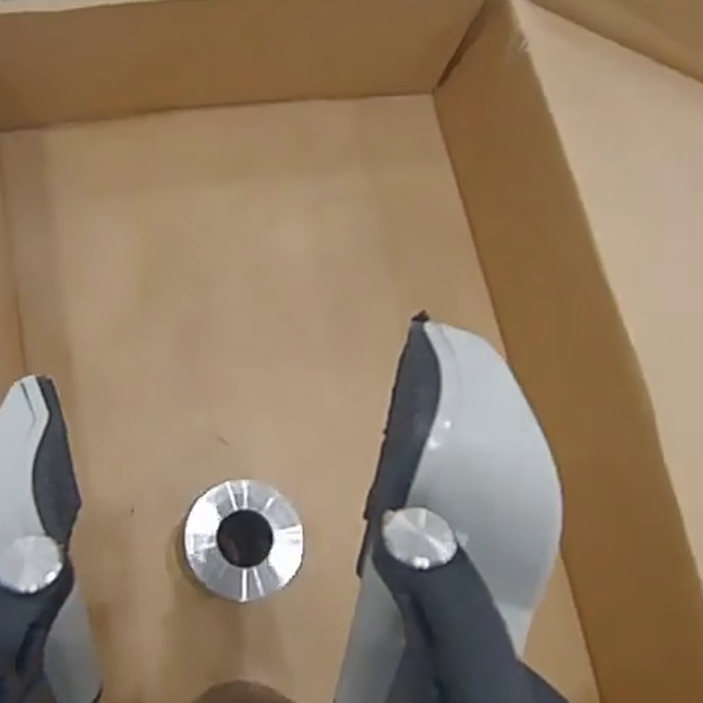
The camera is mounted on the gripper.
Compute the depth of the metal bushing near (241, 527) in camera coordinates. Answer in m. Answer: 0.268 m
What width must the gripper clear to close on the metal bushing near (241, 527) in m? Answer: 0.044 m
